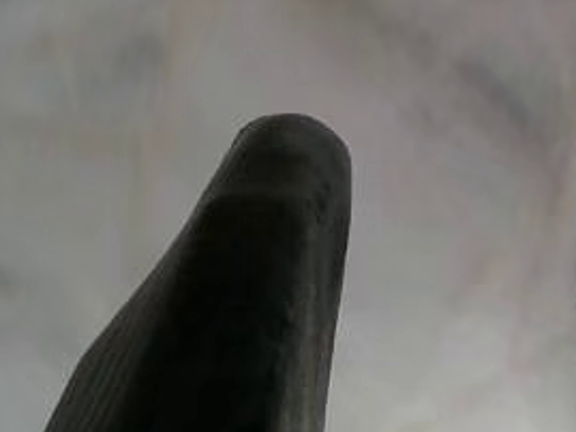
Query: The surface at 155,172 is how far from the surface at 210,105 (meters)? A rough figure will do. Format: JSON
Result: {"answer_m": 0.06}
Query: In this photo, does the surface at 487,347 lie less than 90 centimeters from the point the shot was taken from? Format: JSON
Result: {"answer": true}
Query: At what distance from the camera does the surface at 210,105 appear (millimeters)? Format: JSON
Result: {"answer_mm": 655}
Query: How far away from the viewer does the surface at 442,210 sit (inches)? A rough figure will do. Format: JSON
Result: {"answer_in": 25}
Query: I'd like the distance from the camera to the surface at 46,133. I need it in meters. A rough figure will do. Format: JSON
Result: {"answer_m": 0.69}
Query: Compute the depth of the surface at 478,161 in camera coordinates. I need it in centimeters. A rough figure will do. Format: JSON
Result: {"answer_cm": 61}
